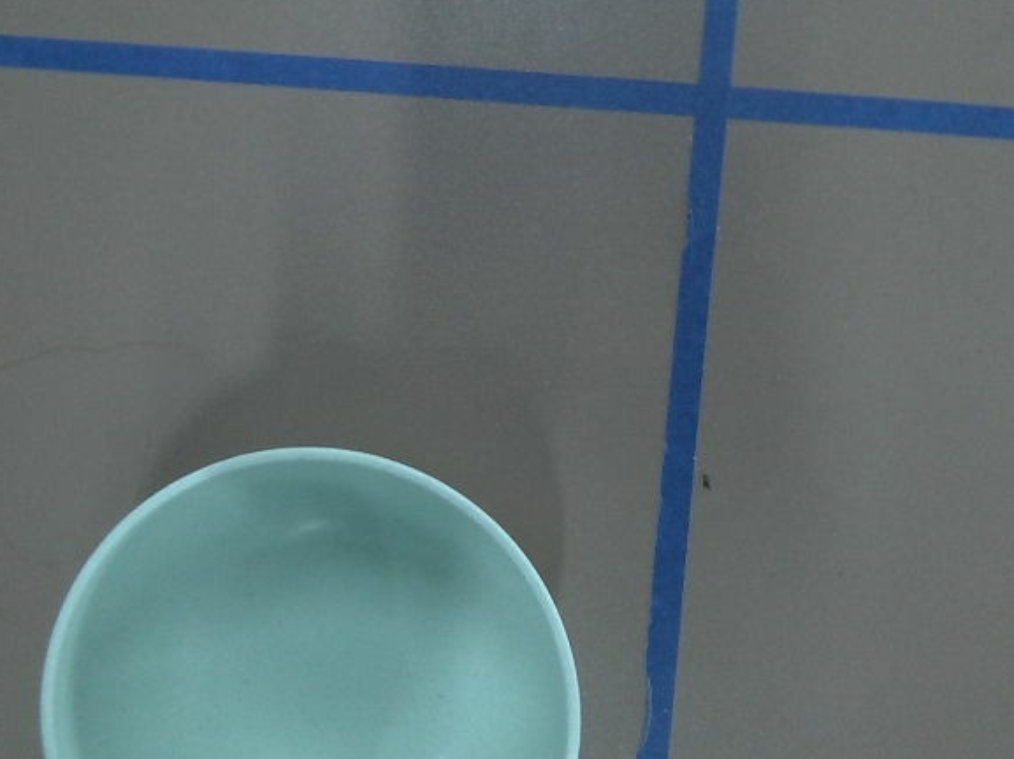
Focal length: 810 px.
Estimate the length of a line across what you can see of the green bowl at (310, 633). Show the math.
Actual span ≈ 12.6 cm
Opposite edges: (53, 632), (563, 632)
Span in the image = 563 - 53 = 510 px
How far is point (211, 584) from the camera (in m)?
0.24
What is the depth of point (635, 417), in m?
0.26
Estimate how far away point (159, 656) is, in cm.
23.5
